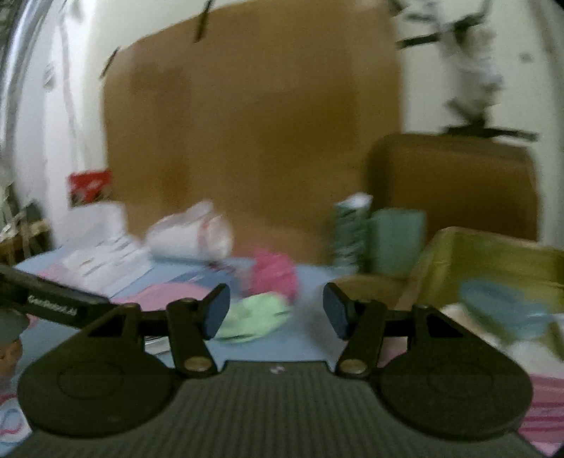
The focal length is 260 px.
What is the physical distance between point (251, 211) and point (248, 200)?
0.82 inches

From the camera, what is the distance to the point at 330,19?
342 mm

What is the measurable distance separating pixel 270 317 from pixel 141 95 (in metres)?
0.57

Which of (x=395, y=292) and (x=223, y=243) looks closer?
(x=395, y=292)

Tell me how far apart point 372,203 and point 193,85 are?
16.39 inches

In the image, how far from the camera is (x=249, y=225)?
0.51 m

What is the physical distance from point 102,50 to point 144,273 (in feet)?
2.23

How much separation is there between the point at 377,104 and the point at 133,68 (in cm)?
56.3

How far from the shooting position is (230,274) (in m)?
0.40

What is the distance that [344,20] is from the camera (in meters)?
0.34

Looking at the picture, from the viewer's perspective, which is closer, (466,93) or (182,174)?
(466,93)

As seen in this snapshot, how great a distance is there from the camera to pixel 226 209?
512 millimetres

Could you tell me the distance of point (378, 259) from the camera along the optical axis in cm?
38.1

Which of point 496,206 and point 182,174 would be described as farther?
point 182,174

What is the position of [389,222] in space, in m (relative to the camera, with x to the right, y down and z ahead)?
(0.162, -0.008, 0.363)

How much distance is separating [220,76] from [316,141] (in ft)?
0.75

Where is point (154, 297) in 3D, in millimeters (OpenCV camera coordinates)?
(-173, 97, 322)

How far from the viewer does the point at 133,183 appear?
0.57 m

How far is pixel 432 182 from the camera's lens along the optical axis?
0.36 m

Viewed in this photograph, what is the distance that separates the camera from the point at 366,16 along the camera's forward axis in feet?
1.06

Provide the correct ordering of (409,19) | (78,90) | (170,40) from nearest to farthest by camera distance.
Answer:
(409,19) < (170,40) < (78,90)

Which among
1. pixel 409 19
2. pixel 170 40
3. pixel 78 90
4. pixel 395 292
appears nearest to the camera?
pixel 395 292

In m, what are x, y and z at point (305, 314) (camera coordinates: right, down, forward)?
(0.031, 0.102, 0.293)
